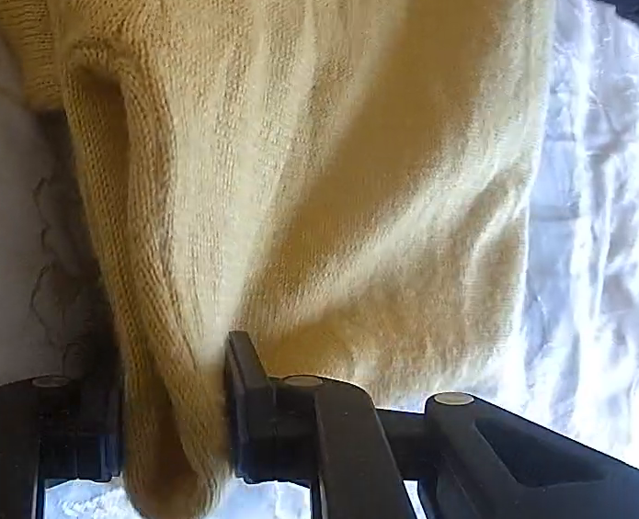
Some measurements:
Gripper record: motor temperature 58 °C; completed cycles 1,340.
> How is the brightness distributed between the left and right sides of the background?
Brighter on the right, dimmer on the left.
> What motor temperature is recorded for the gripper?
58 °C
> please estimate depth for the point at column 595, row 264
0.304 m
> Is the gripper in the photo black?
Yes, the gripper is black.
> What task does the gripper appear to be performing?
Grasping or handling a piece of fabric.
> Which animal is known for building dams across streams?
The beaver.
